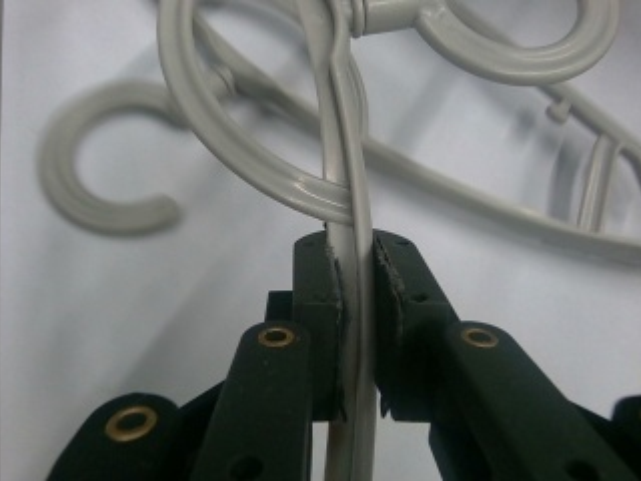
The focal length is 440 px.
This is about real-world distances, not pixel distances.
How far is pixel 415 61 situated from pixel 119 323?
0.592ft

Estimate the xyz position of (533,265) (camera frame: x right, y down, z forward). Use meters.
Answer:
(0.090, 0.011, 0.185)

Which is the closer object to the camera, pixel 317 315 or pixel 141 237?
pixel 317 315

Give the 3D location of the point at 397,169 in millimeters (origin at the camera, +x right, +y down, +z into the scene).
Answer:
(33, -30, 186)

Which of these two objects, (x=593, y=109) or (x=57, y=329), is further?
(x=593, y=109)

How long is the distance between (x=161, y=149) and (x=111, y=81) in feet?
0.14

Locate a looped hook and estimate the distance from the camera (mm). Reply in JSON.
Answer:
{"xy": [229, 151], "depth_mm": 94}

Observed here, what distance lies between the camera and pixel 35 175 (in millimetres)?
164

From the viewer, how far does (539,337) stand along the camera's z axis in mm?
173

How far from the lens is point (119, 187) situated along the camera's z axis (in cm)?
16.8

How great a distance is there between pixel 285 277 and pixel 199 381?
0.156 ft

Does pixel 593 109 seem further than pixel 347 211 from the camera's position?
Yes

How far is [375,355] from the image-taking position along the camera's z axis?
0.287ft

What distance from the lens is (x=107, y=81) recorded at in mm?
185

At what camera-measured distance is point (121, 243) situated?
0.16 m

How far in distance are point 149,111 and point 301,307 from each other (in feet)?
0.47

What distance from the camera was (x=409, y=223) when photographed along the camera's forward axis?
183 mm

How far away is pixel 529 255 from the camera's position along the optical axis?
18.6 cm
